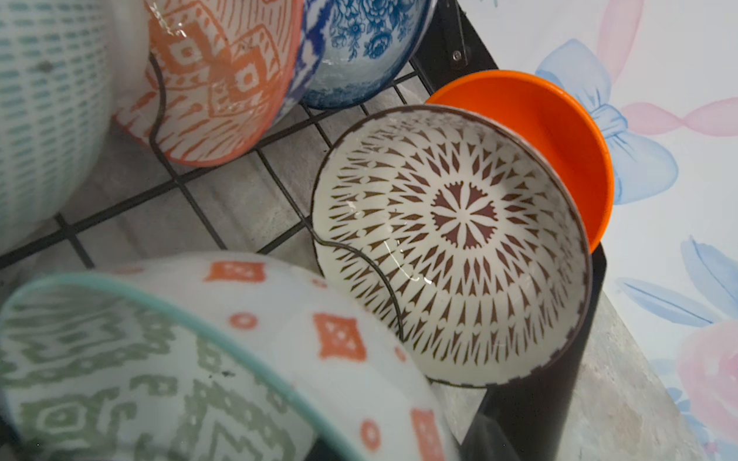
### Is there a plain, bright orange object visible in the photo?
Yes, a plain, bright orange object is visible.

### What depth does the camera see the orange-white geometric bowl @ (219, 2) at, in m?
0.169 m

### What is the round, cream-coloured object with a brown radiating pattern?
It is a patterned bowl.

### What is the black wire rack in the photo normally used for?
It is normally used for holding dishes while they dry or are stored.

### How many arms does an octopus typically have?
An octopus typically has eight arms.

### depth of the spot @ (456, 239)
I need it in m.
0.194 m

